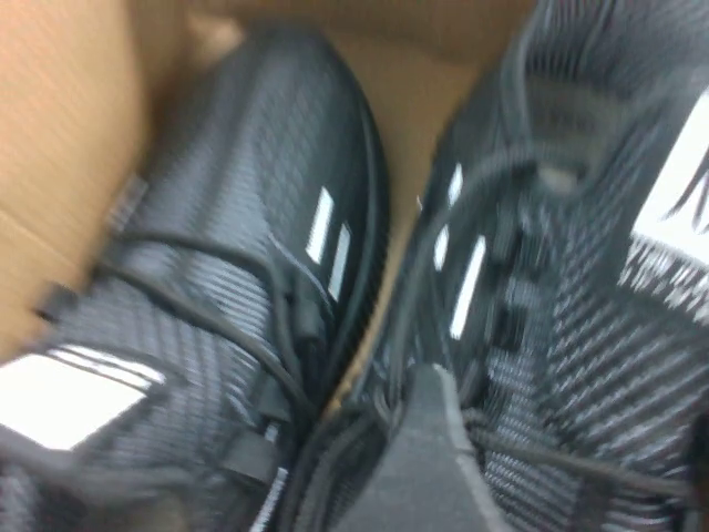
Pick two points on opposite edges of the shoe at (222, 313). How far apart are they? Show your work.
Actual size ≈ 8.2 cm
Endpoints: (105, 253), (340, 374)
Size in the image = sqrt((340 - 105)^2 + (374 - 253)^2) = 264 px
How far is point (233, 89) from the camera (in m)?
0.235
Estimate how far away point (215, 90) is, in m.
0.241
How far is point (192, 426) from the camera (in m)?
0.165
